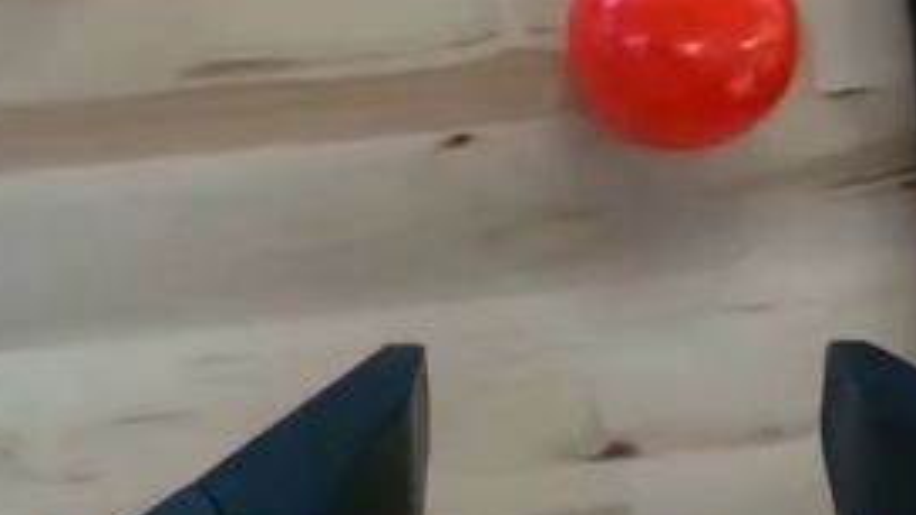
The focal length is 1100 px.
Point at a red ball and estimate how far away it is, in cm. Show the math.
Location: (681, 35)
Edges: (567, 35), (803, 35)
Size in the image = 803 - 567 = 236 px
Actual size ≈ 5.4 cm
Depth = focal length × actual size / size in the image = 1100 × 5.4 / 236 = 25.2 cm
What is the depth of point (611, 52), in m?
0.250
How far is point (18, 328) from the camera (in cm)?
27.0
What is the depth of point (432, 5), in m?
0.278
